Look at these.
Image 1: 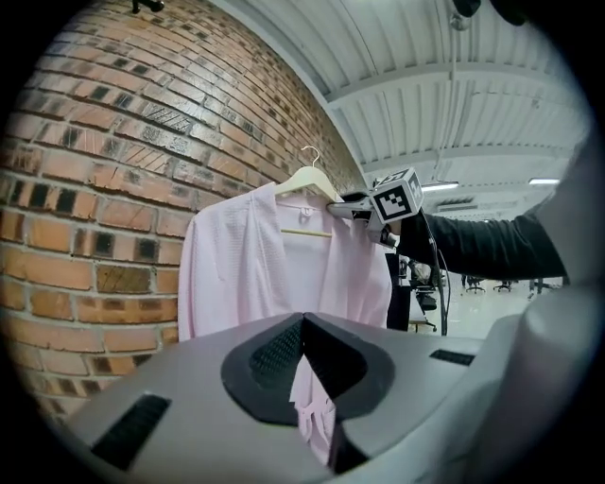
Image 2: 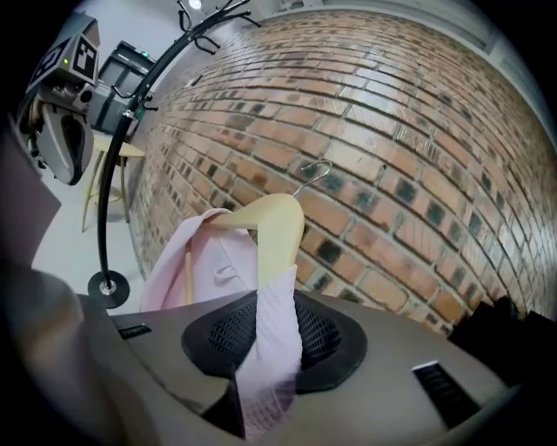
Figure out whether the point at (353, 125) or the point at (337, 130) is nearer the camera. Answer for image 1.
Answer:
The point at (337, 130) is closest.
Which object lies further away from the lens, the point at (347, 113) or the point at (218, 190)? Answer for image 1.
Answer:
That's the point at (347, 113).
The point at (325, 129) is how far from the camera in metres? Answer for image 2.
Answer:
Maybe 0.25m.
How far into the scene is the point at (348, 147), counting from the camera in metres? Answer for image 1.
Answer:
That's 1.59m.
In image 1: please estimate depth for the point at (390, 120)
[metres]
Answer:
It's 1.45m away.
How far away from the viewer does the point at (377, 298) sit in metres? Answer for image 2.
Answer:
About 0.20m from the camera.
